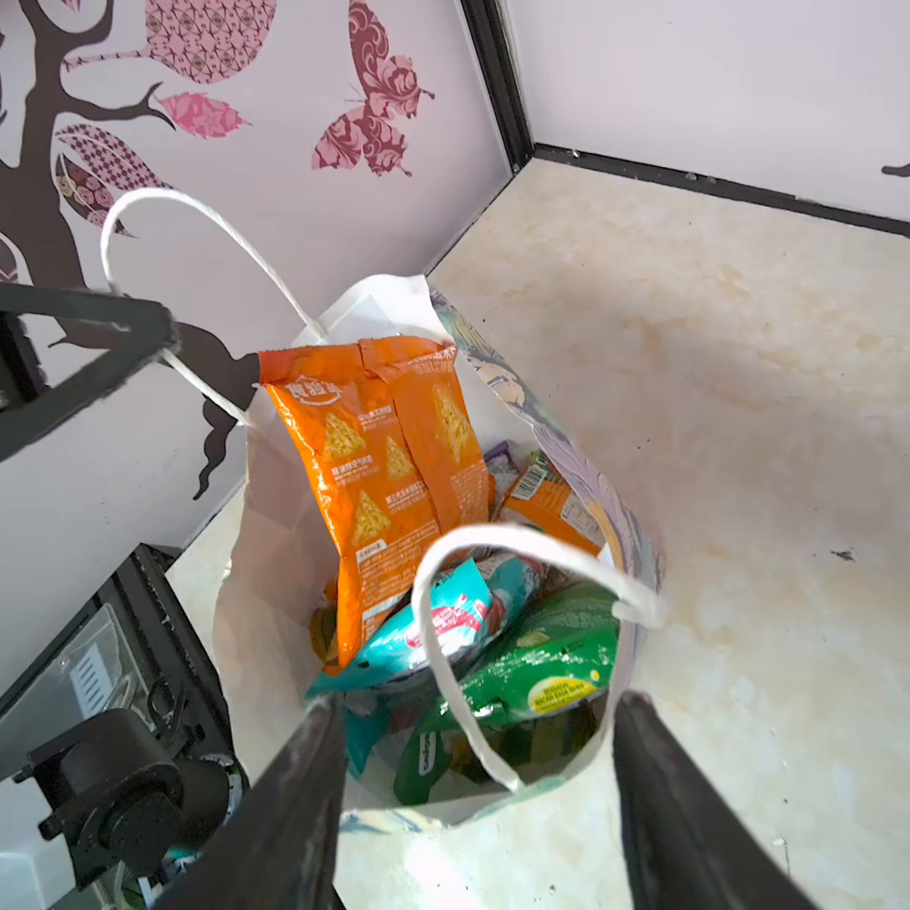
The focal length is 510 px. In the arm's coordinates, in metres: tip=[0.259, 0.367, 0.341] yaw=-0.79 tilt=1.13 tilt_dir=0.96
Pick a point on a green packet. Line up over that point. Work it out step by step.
Green packet: at (549, 665)
Going straight down, the gripper lands at: (638, 795)
Offset right in the image ≈ -0.009 m
Offset up in the image ≈ 0.035 m
Image right, in the arm's axes = (cos(yaw), sin(yaw)) = (cos(-0.79), sin(-0.79)) = (0.704, -0.710)
Image up, in the arm's axes = (-sin(yaw), cos(yaw)) = (0.710, 0.704)
Move = offset right · image right + offset up · image up = -0.009 · (0.704, -0.710) + 0.035 · (0.710, 0.704) = (0.019, 0.031) m
Target = tip + move = (0.259, 0.367) + (0.019, 0.031) = (0.278, 0.398) m
Length of the move = √(0.019² + 0.031²) = 0.036 m
Lined up already (within 0.02 m)? 0.036 ≥ 0.02, so no
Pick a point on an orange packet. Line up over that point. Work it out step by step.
Orange packet: at (371, 406)
Going straight down, the gripper lands at: (638, 795)
Offset right in the image ≈ -0.071 m
Offset up in the image ≈ 0.135 m
Image right, in the arm's axes = (cos(yaw), sin(yaw)) = (cos(-0.79), sin(-0.79)) = (0.704, -0.710)
Image up, in the arm's axes = (-sin(yaw), cos(yaw)) = (0.710, 0.704)
Move = offset right · image right + offset up · image up = -0.071 · (0.704, -0.710) + 0.135 · (0.710, 0.704) = (0.046, 0.145) m
Target = tip + move = (0.259, 0.367) + (0.046, 0.145) = (0.305, 0.512) m
Length of the move = √(0.046² + 0.145²) = 0.152 m
Lined up already (within 0.02 m)? 0.152 ≥ 0.02, so no
